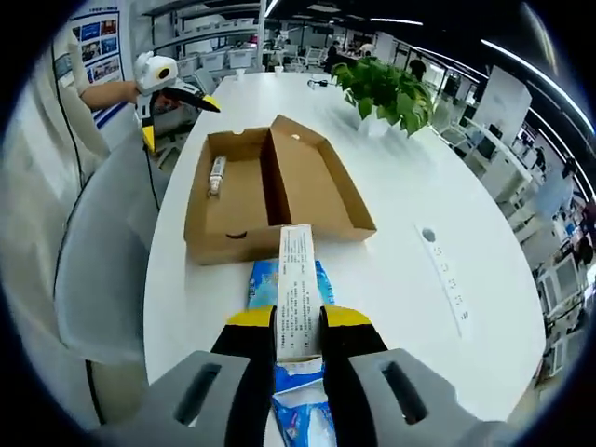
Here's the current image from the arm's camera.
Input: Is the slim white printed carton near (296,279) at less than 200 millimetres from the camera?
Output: Yep
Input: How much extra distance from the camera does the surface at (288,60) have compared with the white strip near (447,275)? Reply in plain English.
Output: In this image, the surface at (288,60) is behind the white strip near (447,275) by roughly 3925 millimetres.
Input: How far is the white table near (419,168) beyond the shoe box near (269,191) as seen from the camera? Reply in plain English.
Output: Seen from the camera, the white table near (419,168) lies further off than the shoe box near (269,191) by about 141 millimetres.
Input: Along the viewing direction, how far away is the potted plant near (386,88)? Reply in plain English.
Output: The potted plant near (386,88) sits 456 millimetres from the camera.
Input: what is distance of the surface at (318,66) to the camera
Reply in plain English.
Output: From the lens, the surface at (318,66) is about 4054 millimetres away.
